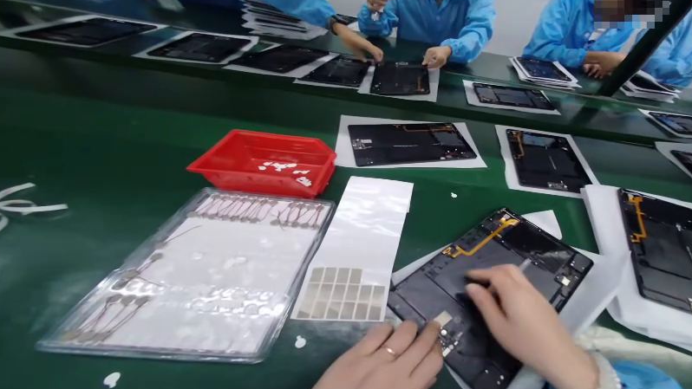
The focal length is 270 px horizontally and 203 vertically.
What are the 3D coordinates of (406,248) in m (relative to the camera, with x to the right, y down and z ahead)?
(0.079, 0.096, 0.361)

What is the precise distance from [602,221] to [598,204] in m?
0.041

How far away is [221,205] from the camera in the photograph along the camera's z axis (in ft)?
1.381

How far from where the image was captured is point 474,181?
0.441 m

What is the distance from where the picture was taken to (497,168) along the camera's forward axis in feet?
1.523

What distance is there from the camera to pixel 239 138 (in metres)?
0.447

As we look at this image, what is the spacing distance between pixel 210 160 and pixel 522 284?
41.8 centimetres

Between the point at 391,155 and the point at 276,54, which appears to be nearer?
the point at 391,155

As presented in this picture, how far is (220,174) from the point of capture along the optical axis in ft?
1.334

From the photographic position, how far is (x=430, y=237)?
368 millimetres

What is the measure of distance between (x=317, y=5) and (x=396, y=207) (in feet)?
2.735

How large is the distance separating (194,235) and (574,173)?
0.628 meters

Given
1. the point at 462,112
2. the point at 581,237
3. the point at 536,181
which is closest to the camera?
the point at 581,237

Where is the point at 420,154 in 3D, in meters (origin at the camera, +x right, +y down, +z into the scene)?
(0.138, -0.099, 0.500)

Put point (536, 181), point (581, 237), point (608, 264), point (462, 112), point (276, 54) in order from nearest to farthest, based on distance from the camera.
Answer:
point (608, 264) → point (581, 237) → point (536, 181) → point (462, 112) → point (276, 54)

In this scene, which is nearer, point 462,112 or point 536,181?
point 536,181

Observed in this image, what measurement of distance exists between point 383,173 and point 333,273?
0.221 meters

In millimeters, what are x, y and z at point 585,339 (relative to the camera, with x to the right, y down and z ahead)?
(262, 222, 259)

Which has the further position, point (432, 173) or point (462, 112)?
point (462, 112)

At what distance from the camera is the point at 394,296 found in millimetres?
322

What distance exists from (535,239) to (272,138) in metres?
0.428

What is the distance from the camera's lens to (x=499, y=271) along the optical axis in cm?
26.7

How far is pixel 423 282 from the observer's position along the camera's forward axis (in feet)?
1.067
